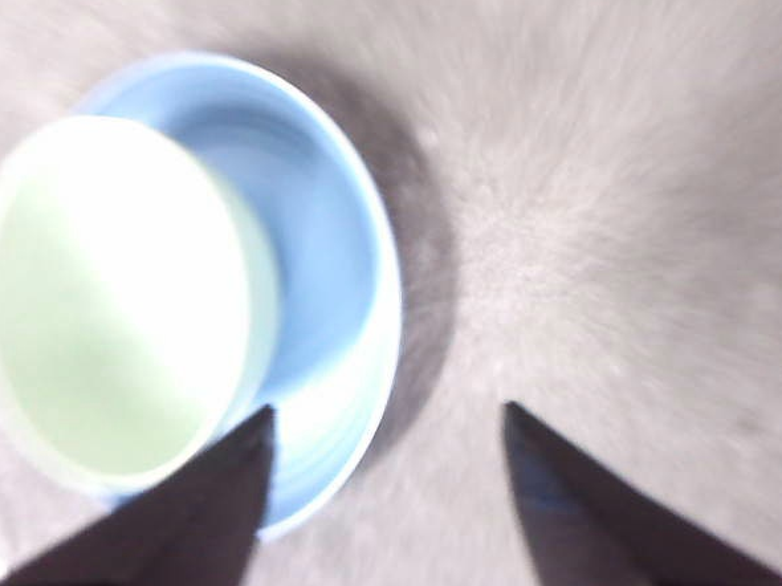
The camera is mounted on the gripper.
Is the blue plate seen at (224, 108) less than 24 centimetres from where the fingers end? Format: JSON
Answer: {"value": true}
